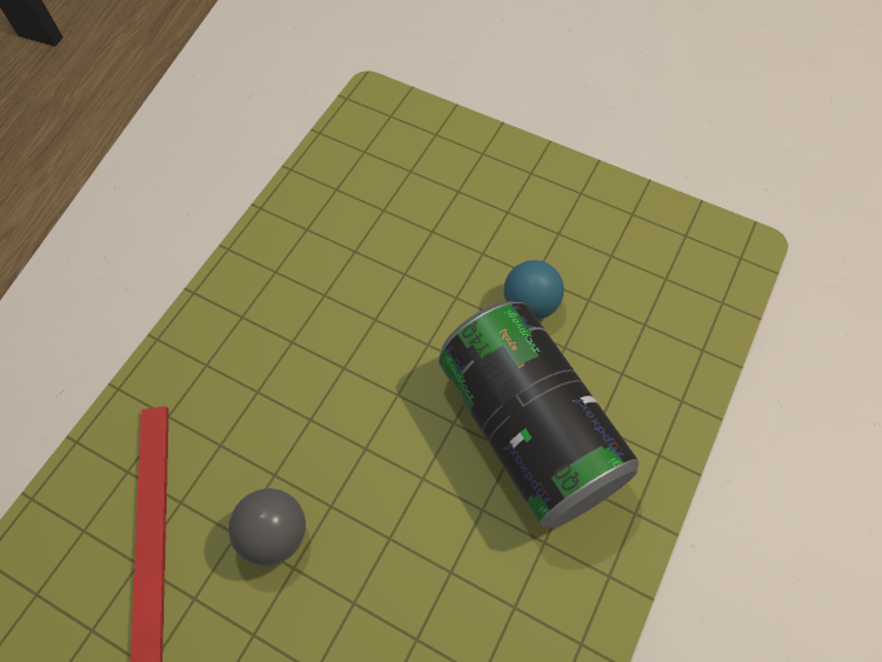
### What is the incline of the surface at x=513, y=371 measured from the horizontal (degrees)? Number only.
12

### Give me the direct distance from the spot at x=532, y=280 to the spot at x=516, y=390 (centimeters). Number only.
9.1

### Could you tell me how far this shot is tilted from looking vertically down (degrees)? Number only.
27

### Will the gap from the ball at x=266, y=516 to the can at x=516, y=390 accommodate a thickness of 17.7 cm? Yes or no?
No

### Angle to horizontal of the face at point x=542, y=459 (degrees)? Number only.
37

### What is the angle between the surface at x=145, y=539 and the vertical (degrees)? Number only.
90

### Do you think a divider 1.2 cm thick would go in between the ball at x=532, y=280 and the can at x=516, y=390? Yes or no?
No

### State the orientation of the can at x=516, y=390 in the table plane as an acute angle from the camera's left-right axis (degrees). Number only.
60

